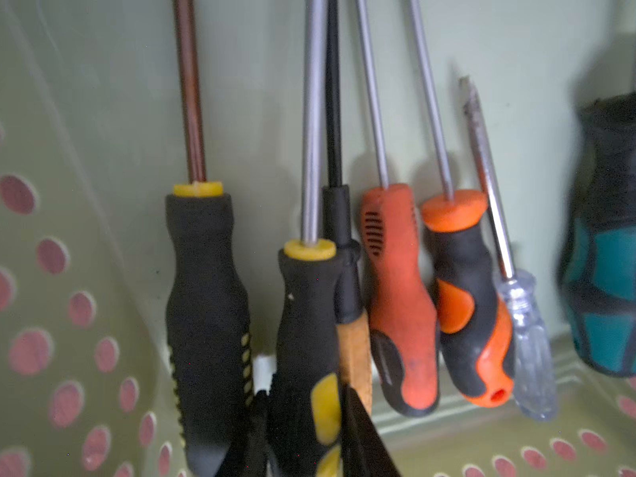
- Estimate the distance that separates pixel 573,229 and pixel 322,405. Measure in centimetres.
= 11.7
- Distance to pixel 573,229 exceeds distance to pixel 322,405 by how much, in centimetres?
= 3.9
- Camera-to-pixel 127,307 range, in centimetres?
= 9.1
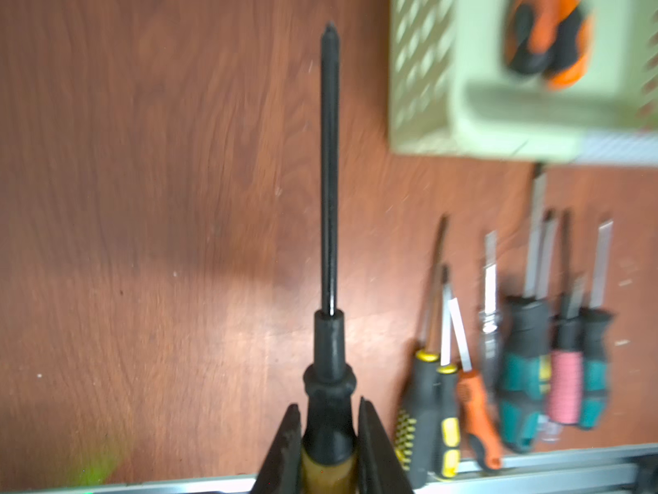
- Estimate the distance that separates pixel 522,211 and pixel 523,401. Measure in centimetres.
= 13.2
- Camera-to-pixel 522,211 range, in centimetres?
= 20.9
